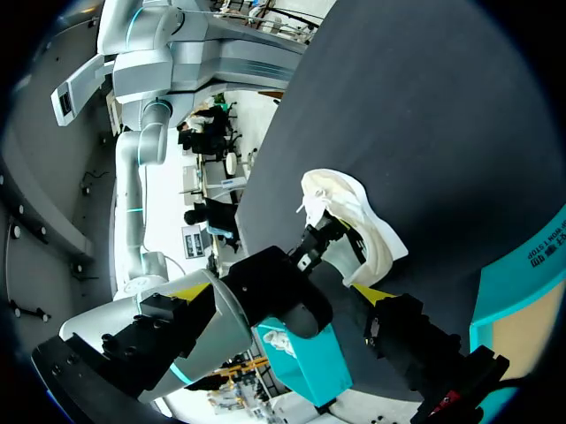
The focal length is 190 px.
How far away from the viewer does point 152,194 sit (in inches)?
123.35

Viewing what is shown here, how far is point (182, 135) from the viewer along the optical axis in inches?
122.85

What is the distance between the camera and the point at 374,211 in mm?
325

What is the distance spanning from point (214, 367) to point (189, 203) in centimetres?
375.1

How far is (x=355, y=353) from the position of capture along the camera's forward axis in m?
0.386

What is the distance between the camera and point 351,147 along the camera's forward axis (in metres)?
0.349

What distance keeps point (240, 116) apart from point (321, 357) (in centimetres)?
374.1

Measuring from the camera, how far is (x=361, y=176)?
1.118 feet

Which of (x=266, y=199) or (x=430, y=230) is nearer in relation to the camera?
(x=430, y=230)

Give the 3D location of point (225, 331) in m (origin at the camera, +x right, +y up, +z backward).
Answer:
(-0.044, -0.089, -0.121)

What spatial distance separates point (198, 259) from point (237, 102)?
10.611 feet

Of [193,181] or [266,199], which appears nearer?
[266,199]

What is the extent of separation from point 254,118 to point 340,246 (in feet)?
9.406

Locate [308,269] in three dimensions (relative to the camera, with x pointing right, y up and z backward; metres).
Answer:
(0.031, -0.061, -0.208)

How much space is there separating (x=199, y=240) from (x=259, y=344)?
212.9cm

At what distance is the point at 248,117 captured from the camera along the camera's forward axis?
2889 mm

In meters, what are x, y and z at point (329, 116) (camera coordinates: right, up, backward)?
(0.112, 0.235, -0.382)

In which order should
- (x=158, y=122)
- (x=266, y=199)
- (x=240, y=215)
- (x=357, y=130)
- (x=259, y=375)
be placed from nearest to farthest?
(x=357, y=130), (x=158, y=122), (x=266, y=199), (x=240, y=215), (x=259, y=375)

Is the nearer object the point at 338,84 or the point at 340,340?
the point at 338,84

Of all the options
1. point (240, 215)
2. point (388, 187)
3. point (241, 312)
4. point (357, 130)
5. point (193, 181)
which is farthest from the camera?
point (193, 181)

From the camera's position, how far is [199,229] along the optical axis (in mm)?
3181

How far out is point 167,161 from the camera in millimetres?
3597

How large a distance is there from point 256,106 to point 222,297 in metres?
3.038
